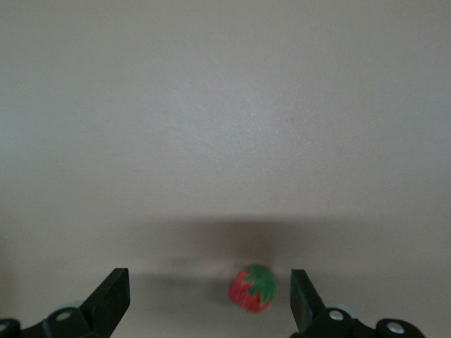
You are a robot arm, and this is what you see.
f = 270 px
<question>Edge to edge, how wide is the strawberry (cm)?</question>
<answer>3.0 centimetres</answer>
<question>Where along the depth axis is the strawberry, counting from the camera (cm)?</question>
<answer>19.8 centimetres</answer>
